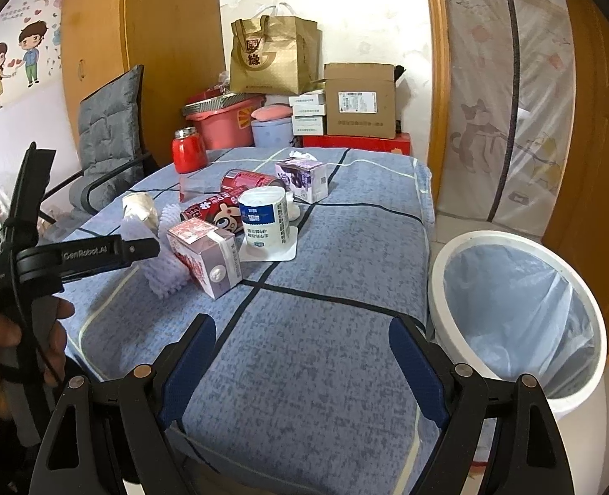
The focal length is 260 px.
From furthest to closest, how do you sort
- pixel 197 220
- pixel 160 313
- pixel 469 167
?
pixel 469 167 → pixel 197 220 → pixel 160 313

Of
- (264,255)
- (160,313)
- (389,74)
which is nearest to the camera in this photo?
(160,313)

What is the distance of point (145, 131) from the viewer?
729mm

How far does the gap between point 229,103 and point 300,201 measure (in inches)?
28.52

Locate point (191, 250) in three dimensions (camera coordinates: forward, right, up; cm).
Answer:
(19.6, -9.2, -0.2)

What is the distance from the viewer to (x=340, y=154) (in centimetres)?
52.2

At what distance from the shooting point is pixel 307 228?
0.30 m

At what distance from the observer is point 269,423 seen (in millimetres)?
128

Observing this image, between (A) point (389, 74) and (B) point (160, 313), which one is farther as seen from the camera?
(A) point (389, 74)

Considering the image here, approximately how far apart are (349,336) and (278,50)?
2.942 ft

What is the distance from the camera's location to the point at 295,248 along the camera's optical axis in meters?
0.27

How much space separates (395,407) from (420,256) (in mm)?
163

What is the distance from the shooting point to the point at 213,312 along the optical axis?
203 mm

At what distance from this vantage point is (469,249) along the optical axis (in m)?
0.27

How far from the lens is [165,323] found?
0.19m

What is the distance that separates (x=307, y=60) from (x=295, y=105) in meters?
0.19

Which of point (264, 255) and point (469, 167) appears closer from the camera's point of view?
point (264, 255)

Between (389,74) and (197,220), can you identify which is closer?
(197,220)

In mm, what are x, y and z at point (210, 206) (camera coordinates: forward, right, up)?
(269, -104, 46)

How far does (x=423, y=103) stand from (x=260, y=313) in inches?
38.64

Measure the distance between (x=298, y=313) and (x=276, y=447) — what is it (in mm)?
105

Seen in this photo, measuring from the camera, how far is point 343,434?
0.404 feet

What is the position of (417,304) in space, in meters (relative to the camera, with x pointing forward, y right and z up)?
(0.201, 0.097, -0.048)
